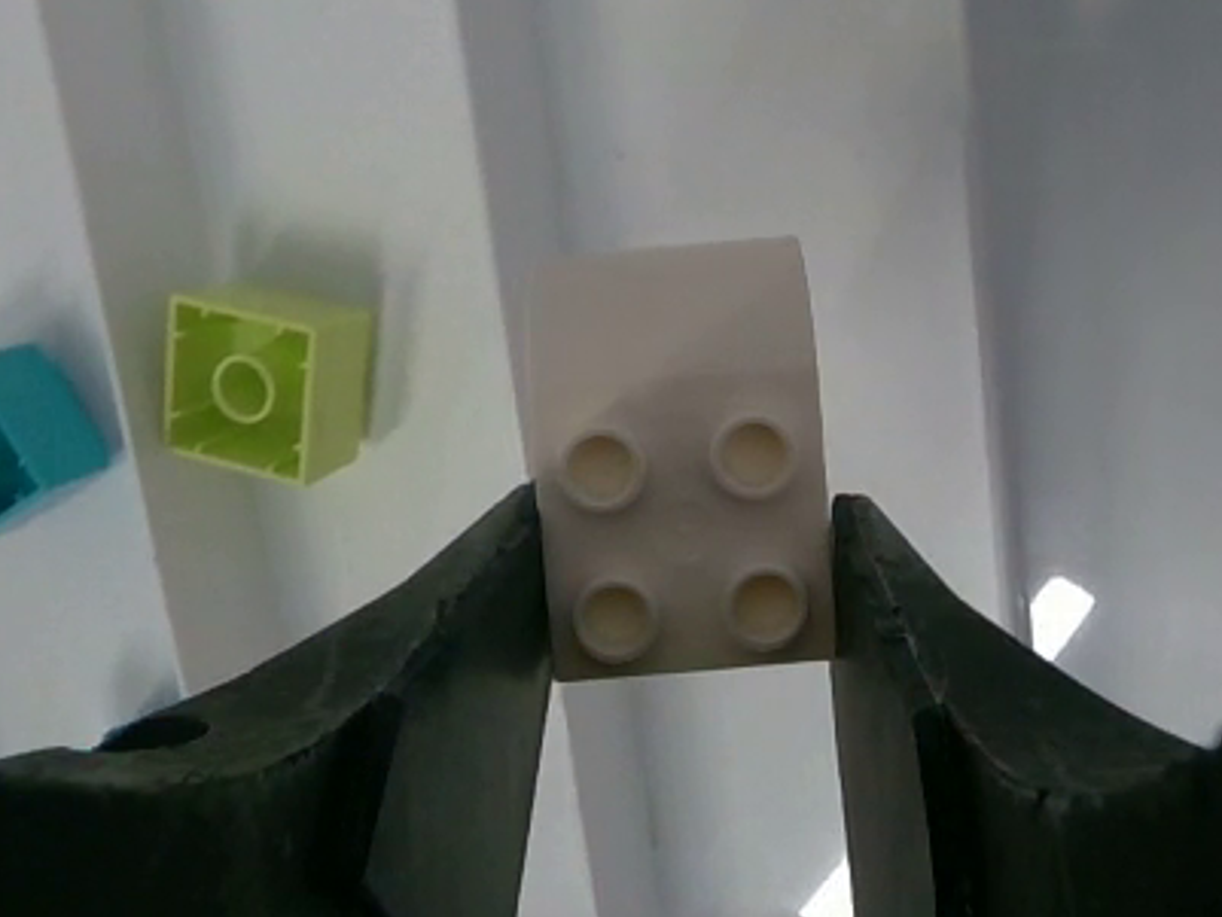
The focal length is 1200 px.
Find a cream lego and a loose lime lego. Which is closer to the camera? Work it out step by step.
Cream lego: pixel (678, 428), depth ≈ 13.6 cm
Loose lime lego: pixel (266, 385), depth ≈ 22.5 cm
Comparison: 13.6 < 22.5
Answer: cream lego
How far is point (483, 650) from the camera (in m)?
0.104
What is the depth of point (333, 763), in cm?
7.0
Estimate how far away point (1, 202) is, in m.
0.254
